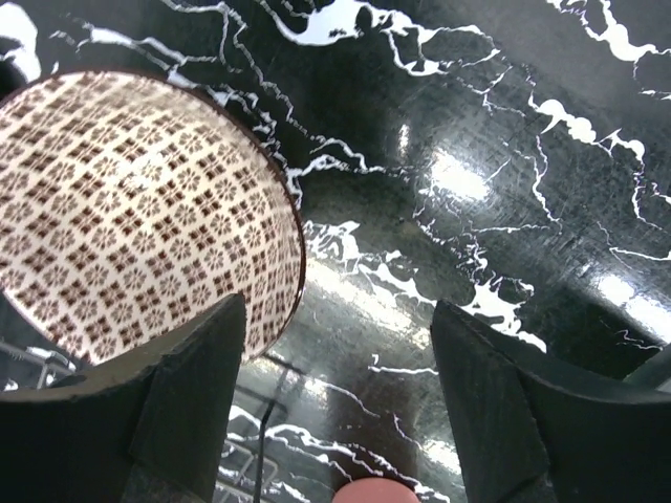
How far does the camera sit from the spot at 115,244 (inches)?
The spot at 115,244 is at a depth of 7.2 in.
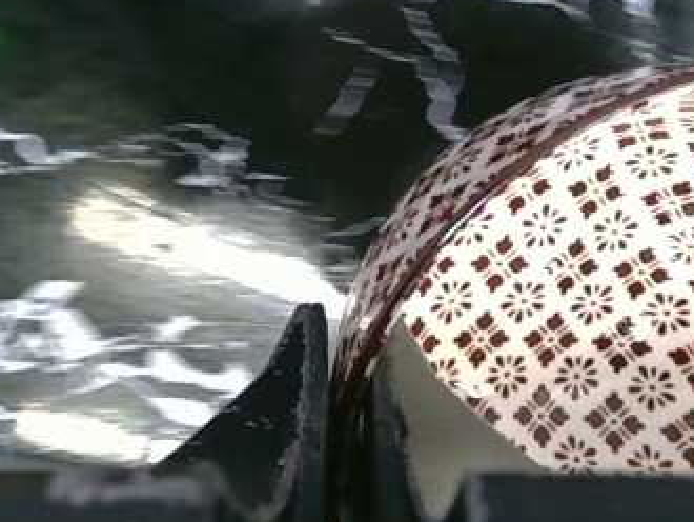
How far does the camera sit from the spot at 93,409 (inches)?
The spot at 93,409 is at a depth of 7.3 in.
